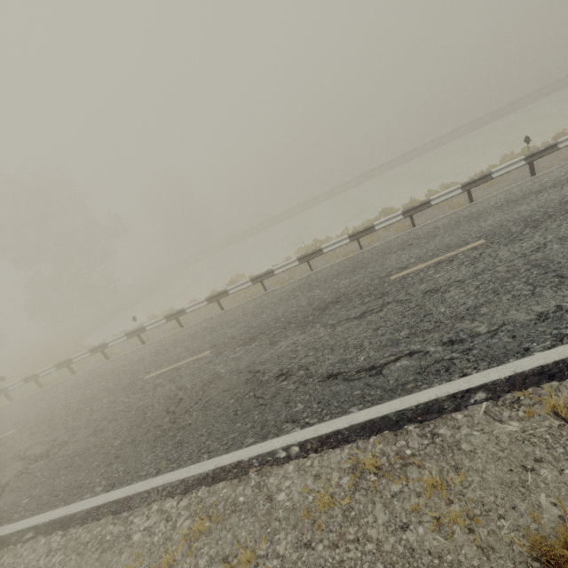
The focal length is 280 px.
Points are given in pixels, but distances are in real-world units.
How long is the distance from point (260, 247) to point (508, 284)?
25.7m

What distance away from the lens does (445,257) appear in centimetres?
663

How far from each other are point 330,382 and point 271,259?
54.1 ft

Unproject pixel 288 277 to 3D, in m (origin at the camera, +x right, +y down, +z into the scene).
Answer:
(0.21, -0.29, 12.18)

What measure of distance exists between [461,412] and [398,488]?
1.18m

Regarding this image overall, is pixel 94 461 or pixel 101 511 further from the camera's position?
pixel 94 461

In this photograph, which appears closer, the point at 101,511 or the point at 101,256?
the point at 101,511

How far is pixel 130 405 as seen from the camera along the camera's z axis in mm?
7133

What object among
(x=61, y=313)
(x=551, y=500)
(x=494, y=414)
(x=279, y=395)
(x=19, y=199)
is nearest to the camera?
(x=551, y=500)

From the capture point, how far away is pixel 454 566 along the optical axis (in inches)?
91.4

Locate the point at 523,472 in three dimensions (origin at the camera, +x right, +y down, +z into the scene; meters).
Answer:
(2.25, 1.77, 2.67)

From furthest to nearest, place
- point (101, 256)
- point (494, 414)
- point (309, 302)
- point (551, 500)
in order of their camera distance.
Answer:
point (101, 256) → point (309, 302) → point (494, 414) → point (551, 500)

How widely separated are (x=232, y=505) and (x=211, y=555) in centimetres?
52

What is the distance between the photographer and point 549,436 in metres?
2.83

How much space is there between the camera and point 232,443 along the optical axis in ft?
14.7

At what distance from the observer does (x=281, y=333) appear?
22.8 feet

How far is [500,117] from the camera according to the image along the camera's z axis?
33625 millimetres

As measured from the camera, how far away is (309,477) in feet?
11.7

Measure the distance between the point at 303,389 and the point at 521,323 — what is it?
11.0 feet

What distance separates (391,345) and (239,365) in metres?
3.40

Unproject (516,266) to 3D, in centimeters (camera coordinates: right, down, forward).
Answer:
(420, -31, 514)

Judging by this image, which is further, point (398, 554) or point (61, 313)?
point (61, 313)
